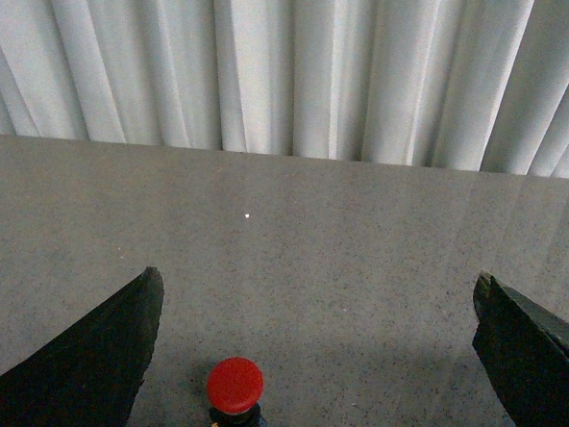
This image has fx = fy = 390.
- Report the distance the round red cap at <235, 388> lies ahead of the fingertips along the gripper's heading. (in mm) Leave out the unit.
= 79
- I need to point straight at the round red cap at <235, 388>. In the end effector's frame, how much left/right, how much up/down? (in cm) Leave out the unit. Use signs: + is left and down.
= (3.9, 16.3)
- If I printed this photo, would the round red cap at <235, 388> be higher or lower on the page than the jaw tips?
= lower
